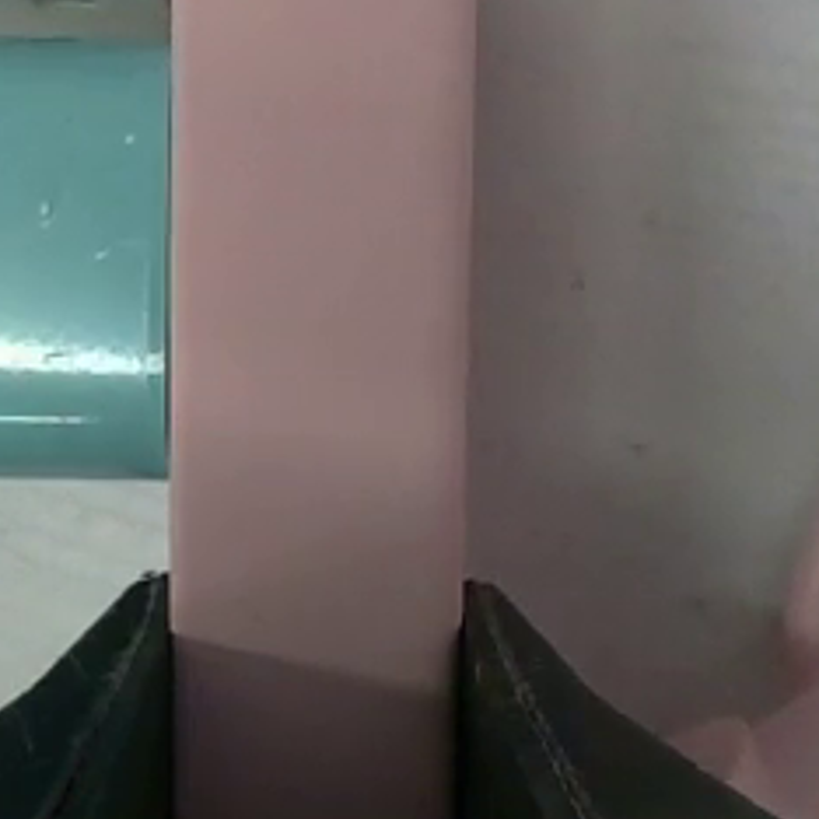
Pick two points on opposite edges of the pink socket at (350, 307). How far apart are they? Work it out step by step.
Physical size ≈ 2.6 cm
Edge pixels: (173, 304), (467, 310)
Apparent size = √((467 − 173)² + (310 − 304)²) = 294 px
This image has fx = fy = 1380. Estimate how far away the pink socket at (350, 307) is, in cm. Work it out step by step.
Distance = focal length × physical size / apparent size = 1380 × 2.6 / 294 = 12.2 cm
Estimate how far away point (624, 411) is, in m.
0.162
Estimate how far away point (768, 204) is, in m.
0.153
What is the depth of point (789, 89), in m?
0.151
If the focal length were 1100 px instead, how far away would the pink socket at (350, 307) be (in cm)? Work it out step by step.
Distance = focal length × physical size / apparent size = 1100 × 2.6 / 294 = 9.7 cm
